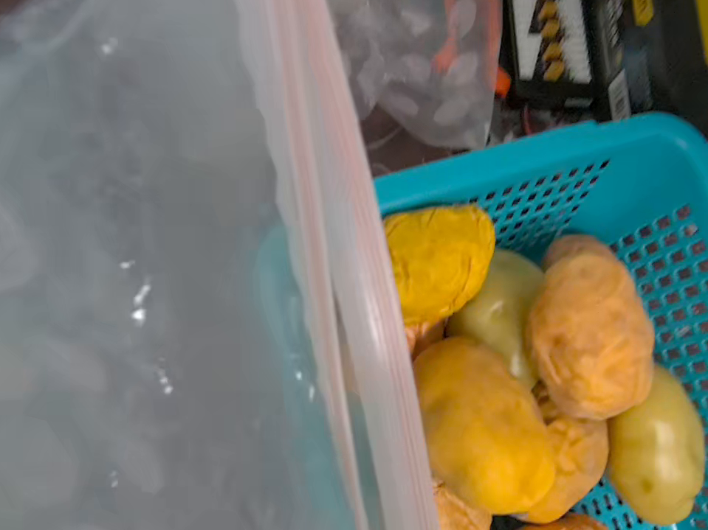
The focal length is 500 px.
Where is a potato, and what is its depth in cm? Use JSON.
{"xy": [655, 436], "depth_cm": 28.6}
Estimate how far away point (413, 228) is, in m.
0.239
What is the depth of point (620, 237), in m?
0.339
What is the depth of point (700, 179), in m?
0.282
